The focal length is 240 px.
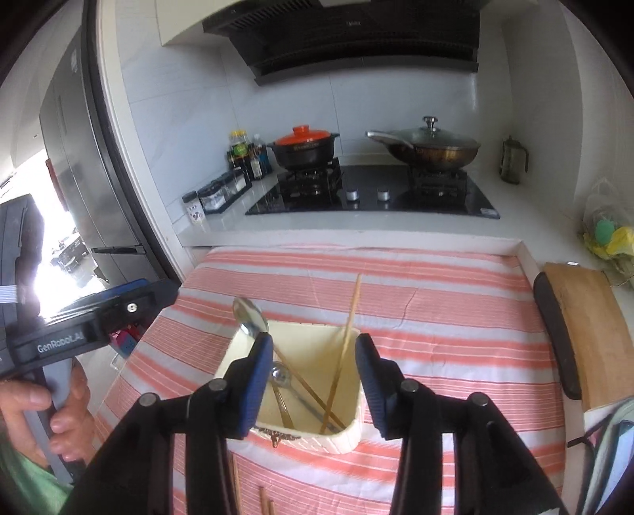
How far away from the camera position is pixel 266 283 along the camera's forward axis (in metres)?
0.551

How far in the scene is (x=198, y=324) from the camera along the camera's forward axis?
0.482 m

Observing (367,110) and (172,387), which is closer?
(172,387)

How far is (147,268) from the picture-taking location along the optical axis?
86.0 centimetres

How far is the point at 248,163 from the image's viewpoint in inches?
38.86

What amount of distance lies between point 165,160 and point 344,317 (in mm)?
756

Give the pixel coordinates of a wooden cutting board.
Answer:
(586,336)

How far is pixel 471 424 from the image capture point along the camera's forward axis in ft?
0.197

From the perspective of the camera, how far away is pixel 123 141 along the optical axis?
472 millimetres

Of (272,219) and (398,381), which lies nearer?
(398,381)

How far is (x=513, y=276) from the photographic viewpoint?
41.4cm

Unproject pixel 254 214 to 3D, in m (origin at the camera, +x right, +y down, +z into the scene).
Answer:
(-0.181, -0.184, 0.730)

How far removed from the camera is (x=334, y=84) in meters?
0.782

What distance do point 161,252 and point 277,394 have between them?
68.5 centimetres

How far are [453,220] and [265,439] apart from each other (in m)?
0.606

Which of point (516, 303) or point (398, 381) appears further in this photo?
point (516, 303)

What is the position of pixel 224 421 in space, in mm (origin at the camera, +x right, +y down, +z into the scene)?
(-32, 53, 72)

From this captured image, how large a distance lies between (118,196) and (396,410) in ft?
3.151

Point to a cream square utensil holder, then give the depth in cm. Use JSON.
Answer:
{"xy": [345, 439], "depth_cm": 19.7}
